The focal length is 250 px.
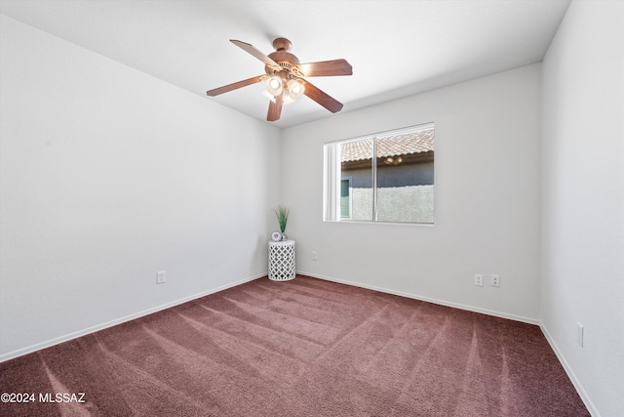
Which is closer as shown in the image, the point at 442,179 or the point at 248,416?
the point at 248,416

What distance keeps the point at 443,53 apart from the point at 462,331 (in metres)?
2.49

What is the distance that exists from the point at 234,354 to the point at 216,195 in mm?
2026

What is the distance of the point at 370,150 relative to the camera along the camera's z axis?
370cm

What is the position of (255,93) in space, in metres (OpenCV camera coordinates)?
(-0.68, -1.40, 3.00)

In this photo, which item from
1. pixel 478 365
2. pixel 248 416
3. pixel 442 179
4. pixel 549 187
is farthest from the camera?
pixel 442 179

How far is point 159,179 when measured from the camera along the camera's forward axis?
2709 millimetres

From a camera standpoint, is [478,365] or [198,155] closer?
[478,365]

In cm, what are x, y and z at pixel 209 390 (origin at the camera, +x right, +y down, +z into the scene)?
(-63, 111, 151)

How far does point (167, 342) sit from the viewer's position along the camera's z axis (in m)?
2.05

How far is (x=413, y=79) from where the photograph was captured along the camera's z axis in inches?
104

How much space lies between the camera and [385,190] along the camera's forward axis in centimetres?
357

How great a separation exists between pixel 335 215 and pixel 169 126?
2527mm

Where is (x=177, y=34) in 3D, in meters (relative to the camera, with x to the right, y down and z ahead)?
(-1.08, -1.40, 1.99)

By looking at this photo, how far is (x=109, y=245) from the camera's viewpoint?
91.7 inches

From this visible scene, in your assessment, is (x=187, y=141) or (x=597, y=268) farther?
(x=187, y=141)

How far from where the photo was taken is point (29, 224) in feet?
6.28

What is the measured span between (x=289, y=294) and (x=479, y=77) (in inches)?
129

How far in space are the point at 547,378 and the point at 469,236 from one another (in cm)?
134

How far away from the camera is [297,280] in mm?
3758

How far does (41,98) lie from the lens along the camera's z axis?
77.4 inches

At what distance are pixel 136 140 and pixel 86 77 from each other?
0.61 metres

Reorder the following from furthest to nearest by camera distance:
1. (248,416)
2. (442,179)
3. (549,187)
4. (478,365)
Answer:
(442,179)
(549,187)
(478,365)
(248,416)
